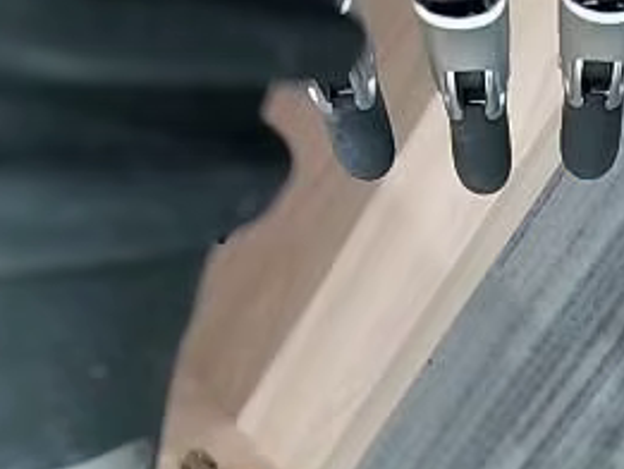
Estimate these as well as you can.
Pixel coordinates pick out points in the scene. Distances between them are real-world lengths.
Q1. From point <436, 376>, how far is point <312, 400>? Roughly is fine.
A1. Between point <436, 376> and point <312, 400>, the distance is 117 mm.

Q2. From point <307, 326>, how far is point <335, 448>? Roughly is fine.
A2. Between point <307, 326> and point <335, 448>, the distance is 116 mm.

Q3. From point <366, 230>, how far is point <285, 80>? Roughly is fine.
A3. Between point <366, 230> and point <285, 80>, the distance is 614 mm.

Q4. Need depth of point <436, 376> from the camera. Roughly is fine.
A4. In camera coordinates, point <436, 376> has a depth of 678 mm.

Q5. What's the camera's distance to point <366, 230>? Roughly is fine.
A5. In camera coordinates, point <366, 230> has a depth of 684 mm.

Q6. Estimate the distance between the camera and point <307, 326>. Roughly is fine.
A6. Looking through the camera, point <307, 326> is about 706 mm away.

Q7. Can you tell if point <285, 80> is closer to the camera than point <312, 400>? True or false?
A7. true

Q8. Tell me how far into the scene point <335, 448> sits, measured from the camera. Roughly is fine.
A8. Relative to the camera, point <335, 448> sits at a depth of 683 mm.

